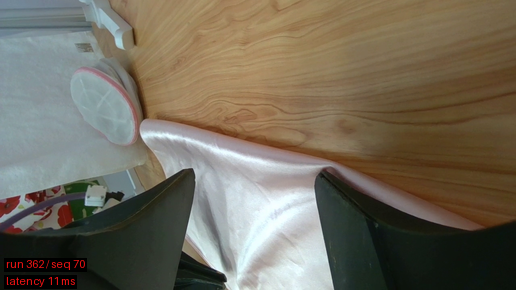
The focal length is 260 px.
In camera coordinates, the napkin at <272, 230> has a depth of 0.223 m.
